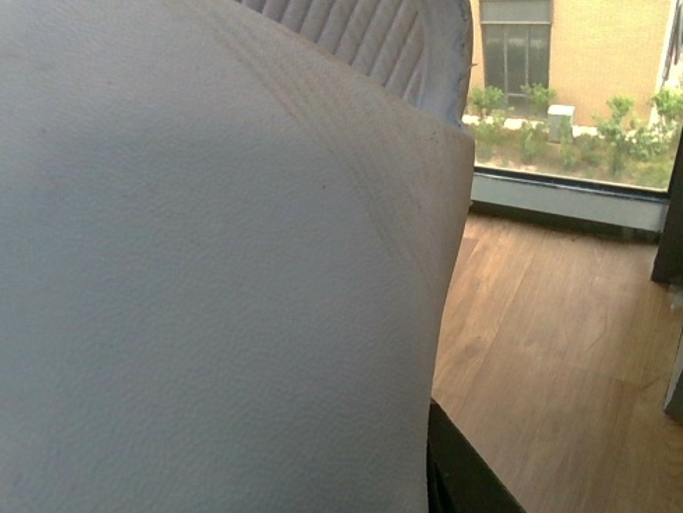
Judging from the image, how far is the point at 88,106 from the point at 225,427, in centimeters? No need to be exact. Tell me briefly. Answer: The estimated distance from the point at 225,427 to the point at 88,106 is 4 centimeters.
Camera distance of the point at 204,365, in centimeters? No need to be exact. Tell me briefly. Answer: The point at 204,365 sits 6 centimeters from the camera.
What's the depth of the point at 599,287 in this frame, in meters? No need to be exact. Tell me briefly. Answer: The point at 599,287 has a depth from the camera of 0.88 meters.
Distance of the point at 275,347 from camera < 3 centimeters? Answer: no
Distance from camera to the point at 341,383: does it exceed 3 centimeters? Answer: yes
